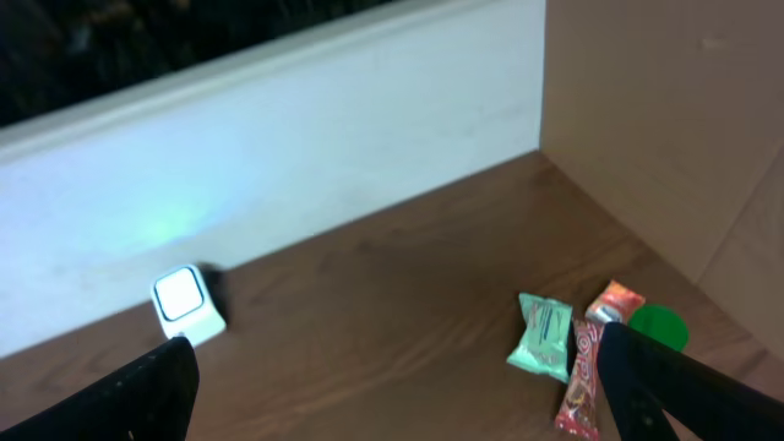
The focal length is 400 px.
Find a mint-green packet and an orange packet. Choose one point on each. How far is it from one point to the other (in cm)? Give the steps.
Mint-green packet: at (540, 354), depth ≈ 57.8 cm
Orange packet: at (616, 304), depth ≈ 61.8 cm
Gap across the image ≈ 15.0 cm
Depth gap = 61.8 - 57.8 = 4.0 cm
Straight-line distance = sqrt(gap across the image^2 + depth gap^2) = sqrt(15.0^2 + 4.0^2) = 15.5 cm
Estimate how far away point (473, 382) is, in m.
0.597
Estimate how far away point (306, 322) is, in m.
0.714
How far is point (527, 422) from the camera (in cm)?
54.9
